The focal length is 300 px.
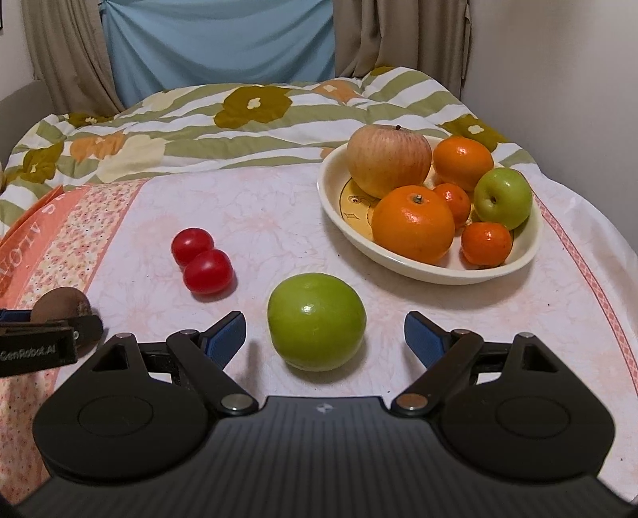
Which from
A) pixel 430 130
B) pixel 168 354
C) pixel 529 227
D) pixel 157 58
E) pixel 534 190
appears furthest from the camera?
pixel 157 58

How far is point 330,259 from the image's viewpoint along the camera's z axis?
21.8 centimetres

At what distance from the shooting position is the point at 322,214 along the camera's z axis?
0.830ft

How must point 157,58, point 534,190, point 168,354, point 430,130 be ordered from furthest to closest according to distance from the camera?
point 157,58 > point 430,130 > point 534,190 > point 168,354

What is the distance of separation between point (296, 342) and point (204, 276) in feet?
0.278

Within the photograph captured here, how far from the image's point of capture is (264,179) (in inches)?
11.53

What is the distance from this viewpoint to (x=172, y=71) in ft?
3.746

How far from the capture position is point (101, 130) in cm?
86.0

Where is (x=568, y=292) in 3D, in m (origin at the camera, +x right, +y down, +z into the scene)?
(0.209, 0.039, 0.187)

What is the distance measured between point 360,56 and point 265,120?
0.581 metres

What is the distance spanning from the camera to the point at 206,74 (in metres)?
1.189

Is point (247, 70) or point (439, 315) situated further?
point (247, 70)

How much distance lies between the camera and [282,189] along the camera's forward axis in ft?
0.920

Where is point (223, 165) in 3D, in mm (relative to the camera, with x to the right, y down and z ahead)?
(-233, -192, 657)

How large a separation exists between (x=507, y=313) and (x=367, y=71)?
3.931 ft

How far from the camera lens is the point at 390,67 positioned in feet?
3.252

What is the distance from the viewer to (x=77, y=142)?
2.359 feet

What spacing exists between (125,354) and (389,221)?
161 millimetres

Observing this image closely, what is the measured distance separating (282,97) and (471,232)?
796 millimetres

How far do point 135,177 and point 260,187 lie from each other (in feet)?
1.897

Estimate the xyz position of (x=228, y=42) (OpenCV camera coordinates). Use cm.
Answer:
(-44.1, -96.0, 110.6)

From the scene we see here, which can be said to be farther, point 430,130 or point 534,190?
point 430,130

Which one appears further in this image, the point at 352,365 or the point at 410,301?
the point at 410,301
